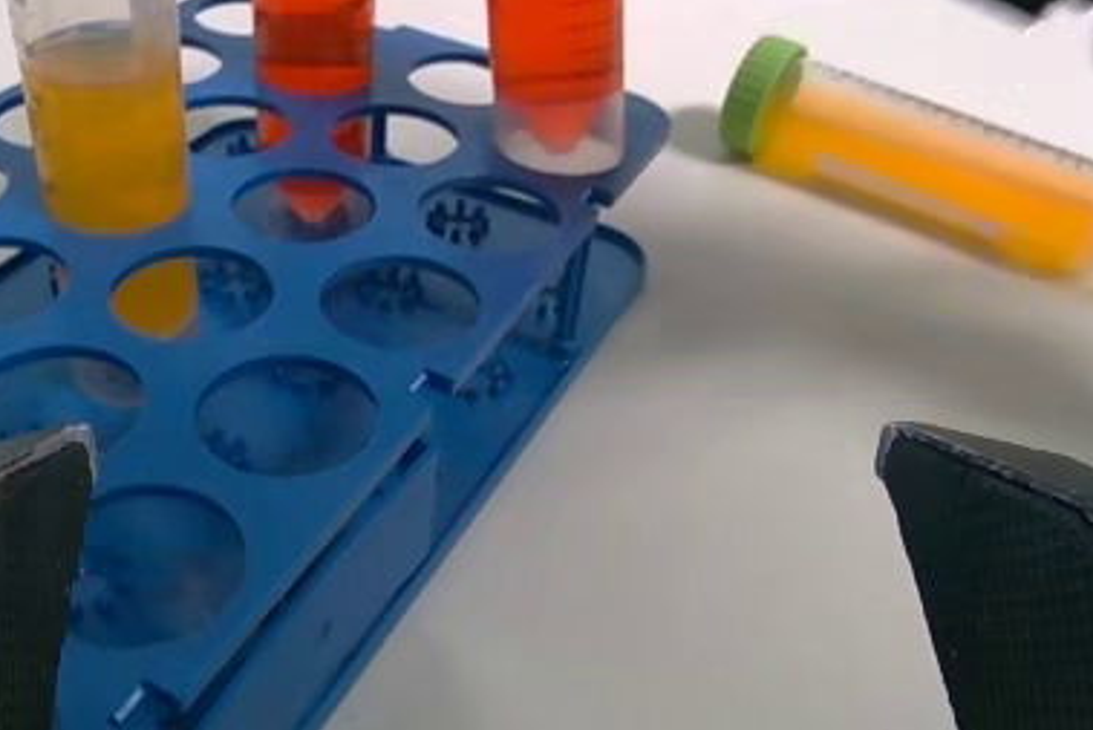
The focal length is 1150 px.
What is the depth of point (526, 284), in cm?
20.8
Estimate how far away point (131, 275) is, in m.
0.208
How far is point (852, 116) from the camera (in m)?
0.314
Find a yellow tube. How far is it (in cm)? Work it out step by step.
Pixel: (944, 160)
Endpoints: (920, 231), (965, 119)
Apparent size = sqrt((965 - 920)^2 + (231 - 119)^2) = 121 px
Real size: about 3.2 cm
Distance from the camera = focal length * real size / apparent size = 1150 * 3.2 / 121 = 30.4 cm
